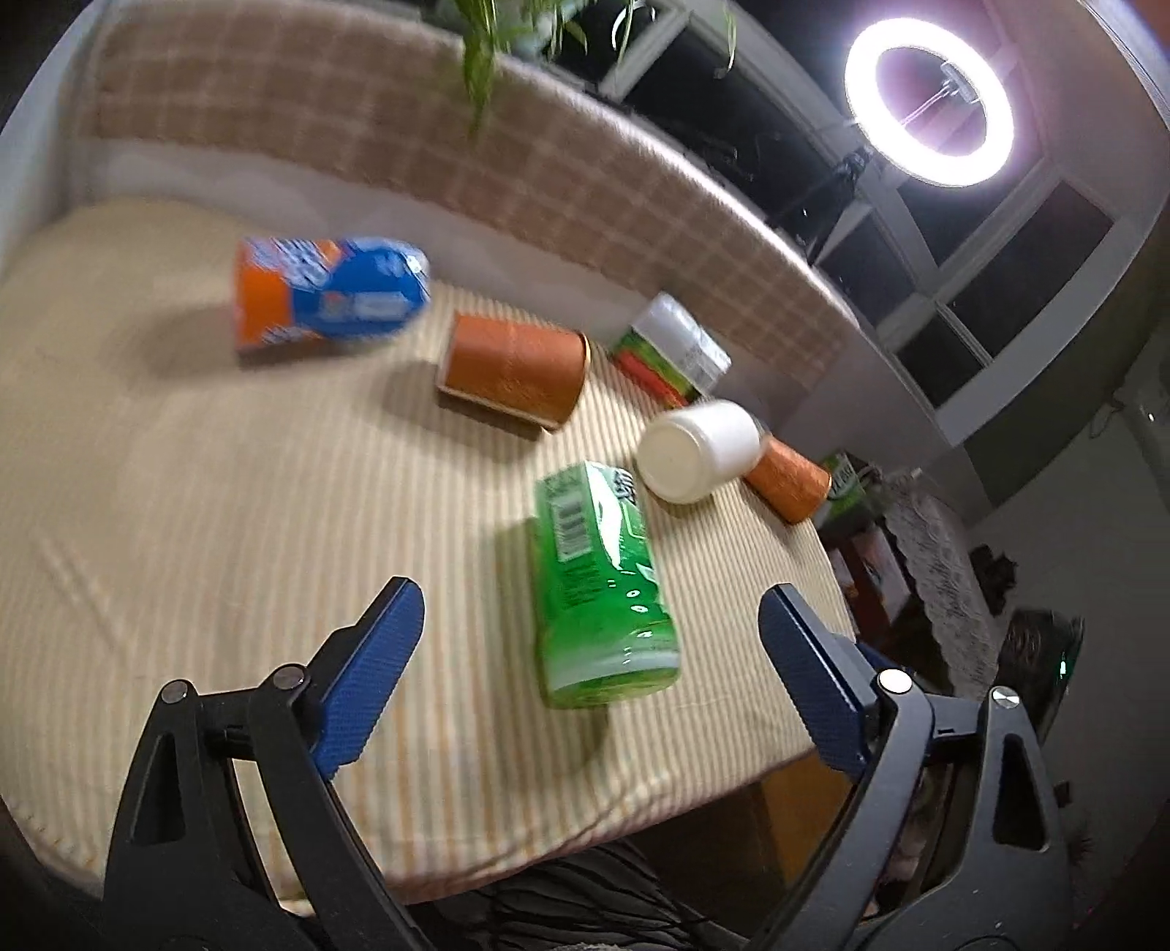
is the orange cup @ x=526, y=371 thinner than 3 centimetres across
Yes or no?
no
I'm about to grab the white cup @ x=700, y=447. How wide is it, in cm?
6.6 centimetres
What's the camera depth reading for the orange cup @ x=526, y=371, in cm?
27.1 centimetres
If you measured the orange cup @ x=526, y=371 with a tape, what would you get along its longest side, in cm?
8.8 centimetres
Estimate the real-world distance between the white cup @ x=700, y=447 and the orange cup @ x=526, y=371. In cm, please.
13.7 centimetres
